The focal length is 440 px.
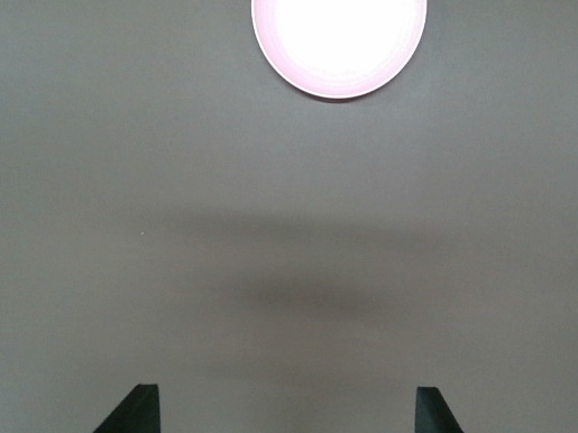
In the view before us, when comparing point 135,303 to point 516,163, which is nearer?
point 516,163

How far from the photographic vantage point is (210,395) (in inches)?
24.28

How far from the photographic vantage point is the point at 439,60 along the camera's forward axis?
511 mm

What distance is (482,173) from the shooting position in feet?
1.734

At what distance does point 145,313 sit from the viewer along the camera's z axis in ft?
1.977

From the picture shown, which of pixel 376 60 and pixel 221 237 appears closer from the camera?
pixel 376 60

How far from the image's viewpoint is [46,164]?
0.577 meters

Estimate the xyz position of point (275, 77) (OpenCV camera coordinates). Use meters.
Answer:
(-0.016, -0.167, 0.531)

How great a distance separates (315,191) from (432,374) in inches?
11.77

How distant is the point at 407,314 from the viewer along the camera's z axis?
1.866ft

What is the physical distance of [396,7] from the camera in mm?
499

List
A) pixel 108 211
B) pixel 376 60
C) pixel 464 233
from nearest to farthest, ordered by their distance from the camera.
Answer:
pixel 376 60
pixel 464 233
pixel 108 211

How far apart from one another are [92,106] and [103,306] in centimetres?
26.6

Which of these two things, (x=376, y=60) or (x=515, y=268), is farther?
(x=515, y=268)

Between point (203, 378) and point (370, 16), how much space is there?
52.0 centimetres

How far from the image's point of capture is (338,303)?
57.5 cm

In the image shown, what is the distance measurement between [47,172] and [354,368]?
0.481 metres

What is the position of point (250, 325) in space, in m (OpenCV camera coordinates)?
(-0.052, 0.149, 0.592)

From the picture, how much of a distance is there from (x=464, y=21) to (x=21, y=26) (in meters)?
0.528

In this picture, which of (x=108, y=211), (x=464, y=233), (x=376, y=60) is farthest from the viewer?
(x=108, y=211)

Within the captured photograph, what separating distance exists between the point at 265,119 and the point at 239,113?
0.032 meters

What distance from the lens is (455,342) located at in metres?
0.570

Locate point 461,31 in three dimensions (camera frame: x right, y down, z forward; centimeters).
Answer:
(20.3, -21.7, 50.4)
